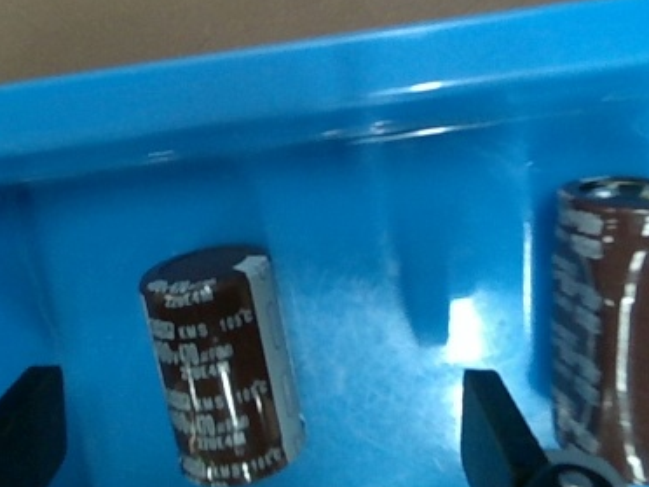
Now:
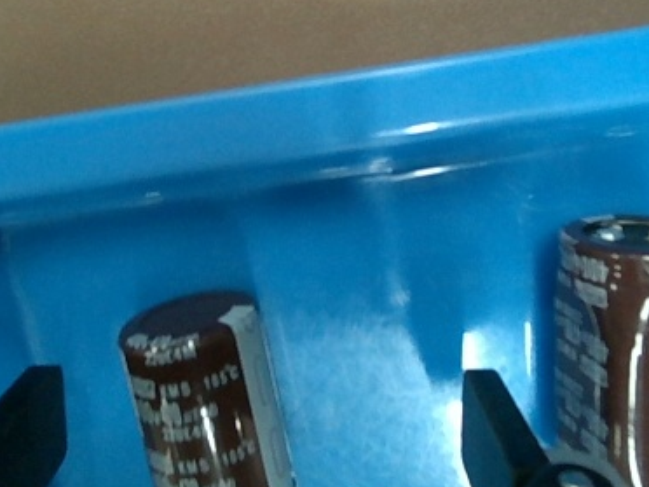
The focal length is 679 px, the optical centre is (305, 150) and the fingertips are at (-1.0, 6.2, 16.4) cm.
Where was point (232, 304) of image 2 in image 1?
[246, 254]
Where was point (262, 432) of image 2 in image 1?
[273, 374]
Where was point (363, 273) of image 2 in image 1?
[370, 228]
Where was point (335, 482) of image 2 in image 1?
[341, 428]
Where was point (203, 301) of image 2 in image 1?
[218, 252]
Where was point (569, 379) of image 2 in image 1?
[564, 330]
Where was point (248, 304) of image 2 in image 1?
[261, 255]
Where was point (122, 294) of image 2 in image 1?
[142, 246]
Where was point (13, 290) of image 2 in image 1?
[38, 242]
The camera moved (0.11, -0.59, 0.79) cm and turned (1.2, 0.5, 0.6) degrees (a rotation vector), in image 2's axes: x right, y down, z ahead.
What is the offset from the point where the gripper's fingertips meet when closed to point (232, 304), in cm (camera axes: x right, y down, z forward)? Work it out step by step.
Same point in image 1: (246, 254)
Lens distortion: small
Without the rotation = (246, 254) rotated by (-1.2, -0.5, -0.6) degrees = (241, 269)
Parallax in y = 269 - 304 = -35 px
Pixels from centre = 269 - 150 = 119 px
Depth = (focal length * move down - pixels from centre * move ahead) / parallax = (679 * (-0.59) - 119 * 0.79) / (-35) = (-400.61 - 94.01) / (-35) = -494.62 / (-35) = 14.1 cm
Right of the camera = (x - centre x) * depth / focal length = (232 - 305) * 14.1 / 679 = -1.5 cm
Down from the camera = (y - centre y) * depth / focal length = (304 - 150) * 14.1 / 679 = 3.2 cm
From the fingertips = (right, down, depth) - fingertips = (-1.5, 3.2, 14.1) - (-1.0, 6.2, 16.4) = (-0.5, -3.0, -2.3) cm
Between the fingers? no
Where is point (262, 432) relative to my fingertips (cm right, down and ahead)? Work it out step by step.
Same point in image 1: (273, 374)
Lens distortion: small
Without the rotation = (273, 374) rotated by (-1.2, -0.5, -0.6) degrees = (269, 390)
Parallax in y = 390 - 432 = -42 px
Pixels from centre = 390 - 150 = 240 px
Depth = (focal length * move down - pixels from centre * move ahead) / parallax = (679 * (-0.59) - 240 * 0.79) / (-42) = (-400.61 - 189.6) / (-42) = -590.21 / (-42) = 14.1 cm
Right of the camera = (x - centre x) * depth / focal length = (262 - 305) * 14.1 / 679 = -0.9 cm
Down from the camera = (y - centre y) * depth / focal length = (432 - 150) * 14.1 / 679 = 5.9 cm
From the fingertips = (right, down, depth) - fingertips = (-0.9, 5.9, 14.1) - (-1.0, 6.2, 16.4) = (0.1, -0.3, -2.3) cm
Between the fingers? yes
